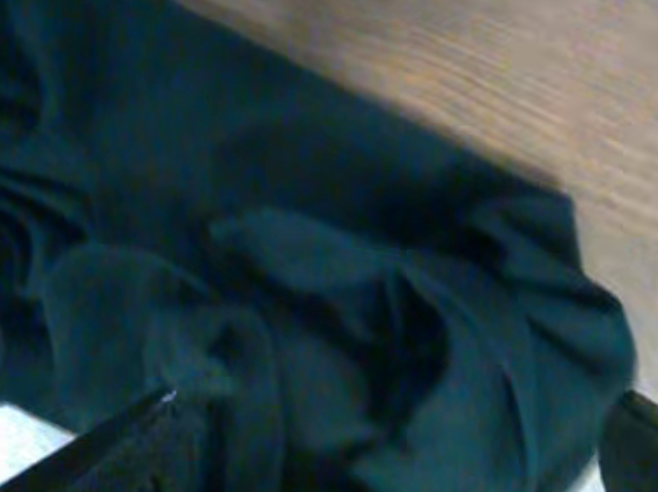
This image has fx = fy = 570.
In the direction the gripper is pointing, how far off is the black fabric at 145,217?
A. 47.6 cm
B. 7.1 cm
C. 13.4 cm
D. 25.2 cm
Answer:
C
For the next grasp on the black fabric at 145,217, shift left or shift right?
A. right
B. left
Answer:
B
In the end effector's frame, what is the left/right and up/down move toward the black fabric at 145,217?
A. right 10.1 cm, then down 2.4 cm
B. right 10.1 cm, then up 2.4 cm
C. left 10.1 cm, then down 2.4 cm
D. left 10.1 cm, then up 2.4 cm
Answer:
C
